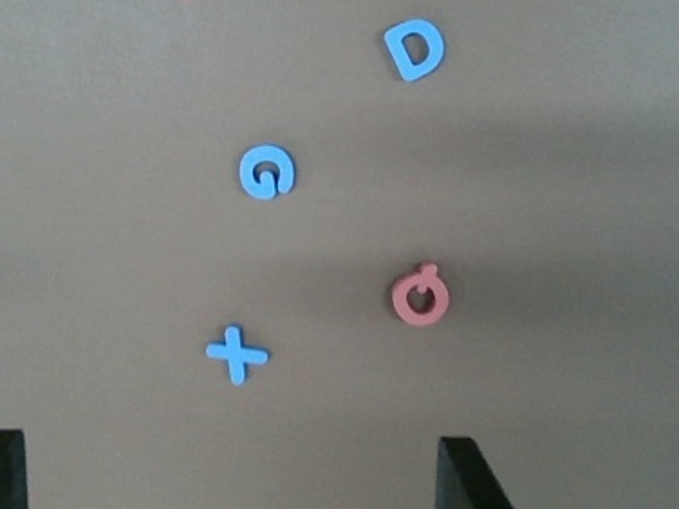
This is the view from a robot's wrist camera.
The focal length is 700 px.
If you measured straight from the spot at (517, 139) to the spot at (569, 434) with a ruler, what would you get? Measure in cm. Approximately 19.1 cm
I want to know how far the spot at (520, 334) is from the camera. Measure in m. Approximately 0.445 m
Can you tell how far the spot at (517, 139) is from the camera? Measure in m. Approximately 0.414 m
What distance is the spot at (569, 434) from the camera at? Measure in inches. Approximately 18.3 in
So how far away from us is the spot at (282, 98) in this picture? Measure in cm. Approximately 40.2 cm
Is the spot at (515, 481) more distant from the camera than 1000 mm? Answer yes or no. No
